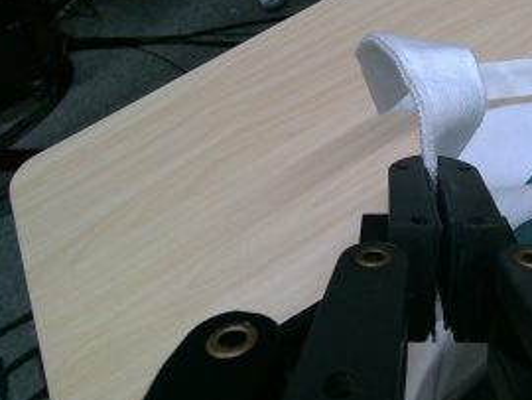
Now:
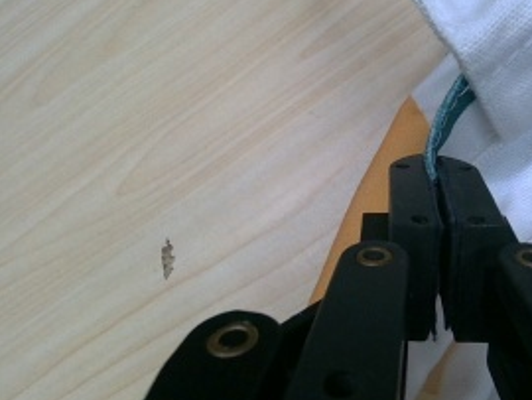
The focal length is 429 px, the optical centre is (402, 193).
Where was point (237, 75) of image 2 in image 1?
[273, 214]
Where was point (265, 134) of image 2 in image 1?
[289, 252]
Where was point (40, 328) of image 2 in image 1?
[124, 378]
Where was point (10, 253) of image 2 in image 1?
[107, 326]
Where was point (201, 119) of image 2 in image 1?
[248, 240]
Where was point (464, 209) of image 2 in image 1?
on the gripper
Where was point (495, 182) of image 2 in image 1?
hidden
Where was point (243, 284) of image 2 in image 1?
hidden
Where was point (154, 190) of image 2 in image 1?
[213, 285]
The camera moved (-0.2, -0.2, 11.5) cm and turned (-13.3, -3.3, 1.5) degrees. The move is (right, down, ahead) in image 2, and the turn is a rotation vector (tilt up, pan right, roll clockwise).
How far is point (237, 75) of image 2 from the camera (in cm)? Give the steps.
In image 1: (273, 214)
Lens distortion: small
Corrected for the turn = (273, 214) rotated by (13.3, 3.3, -1.5) degrees = (297, 117)
Parallax in x = 297 - 237 = 60 px
Pixels from centre = 297 - 402 = -105 px
Depth = (focal length * move right - pixels from centre * move ahead) / parallax = (429 * (-0.2) - (-105) * 11.5) / 60 = (-85.8 - (-1207.5)) / 60 = 1121.7 / 60 = 18.7 cm
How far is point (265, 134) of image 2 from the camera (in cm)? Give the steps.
In image 1: (289, 252)
Lens distortion: small
Corrected for the turn = (289, 252) rotated by (13.3, 3.3, -1.5) degrees = (316, 154)
Parallax in x = 316 - 265 = 51 px
Pixels from centre = 316 - 402 = -86 px
Depth = (focal length * move right - pixels from centre * move ahead) / parallax = (429 * (-0.2) - (-86) * 11.5) / 51 = (-85.8 - (-989)) / 51 = 903.2 / 51 = 17.7 cm
